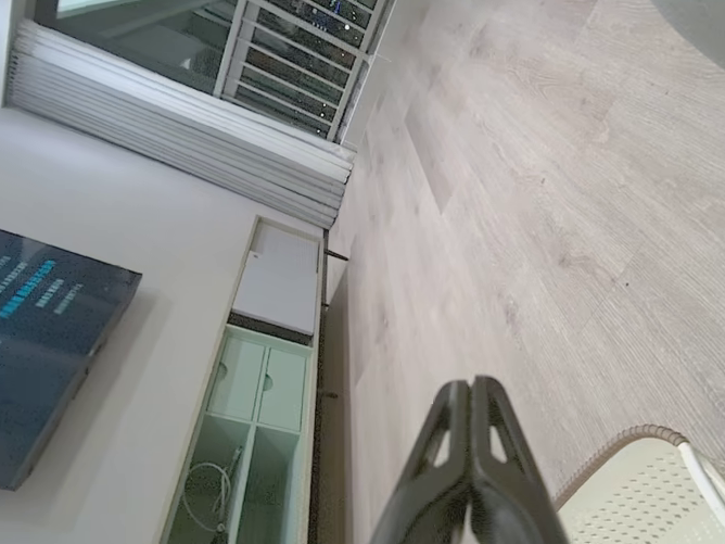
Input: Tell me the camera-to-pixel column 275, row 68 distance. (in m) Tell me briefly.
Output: Looks like 4.28 m.
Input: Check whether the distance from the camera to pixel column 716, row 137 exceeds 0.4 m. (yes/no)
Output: yes
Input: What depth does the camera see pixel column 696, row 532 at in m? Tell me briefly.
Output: It's about 0.48 m away.
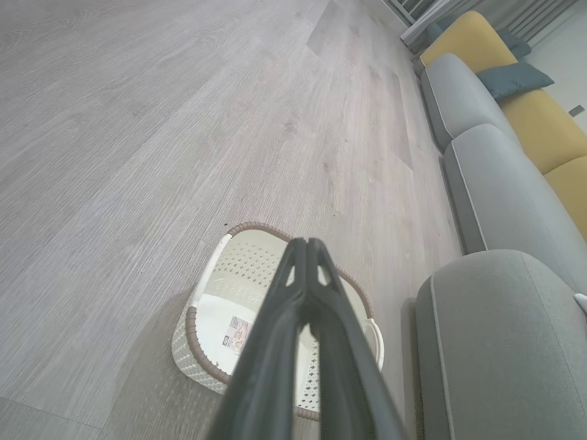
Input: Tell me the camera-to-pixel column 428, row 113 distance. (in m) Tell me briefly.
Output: Looks like 2.25 m.
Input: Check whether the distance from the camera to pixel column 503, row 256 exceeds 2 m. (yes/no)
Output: no
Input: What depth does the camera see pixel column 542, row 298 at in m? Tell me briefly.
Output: It's about 0.56 m away.
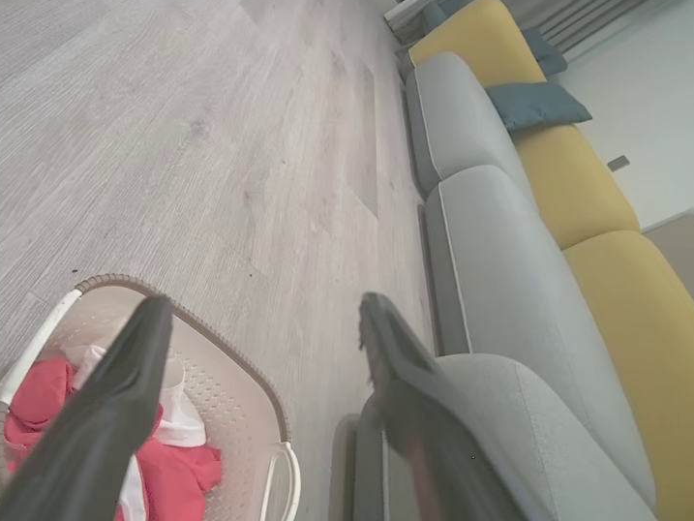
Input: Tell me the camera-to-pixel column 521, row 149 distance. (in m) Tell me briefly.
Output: Looks like 2.85 m.
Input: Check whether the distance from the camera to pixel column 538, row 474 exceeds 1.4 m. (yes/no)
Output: no
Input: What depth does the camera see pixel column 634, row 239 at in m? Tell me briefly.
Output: It's about 2.12 m away.
